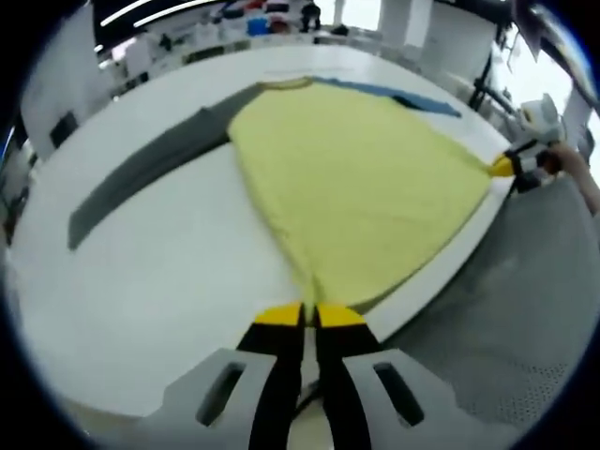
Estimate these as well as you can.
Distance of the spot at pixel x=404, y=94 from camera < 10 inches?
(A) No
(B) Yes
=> A
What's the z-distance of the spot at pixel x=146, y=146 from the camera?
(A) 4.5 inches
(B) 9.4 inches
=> B
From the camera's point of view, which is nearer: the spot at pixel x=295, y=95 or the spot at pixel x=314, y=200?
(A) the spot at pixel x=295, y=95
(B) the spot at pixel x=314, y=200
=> B
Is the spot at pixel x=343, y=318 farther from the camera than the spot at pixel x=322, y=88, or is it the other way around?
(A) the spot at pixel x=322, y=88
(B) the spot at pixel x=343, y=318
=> A
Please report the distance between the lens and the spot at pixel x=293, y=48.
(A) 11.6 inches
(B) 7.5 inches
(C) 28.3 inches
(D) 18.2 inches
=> C
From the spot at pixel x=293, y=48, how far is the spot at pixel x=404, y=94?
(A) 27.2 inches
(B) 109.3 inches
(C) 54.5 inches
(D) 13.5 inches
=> A
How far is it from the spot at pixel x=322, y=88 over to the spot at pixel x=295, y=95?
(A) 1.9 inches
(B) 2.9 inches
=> B
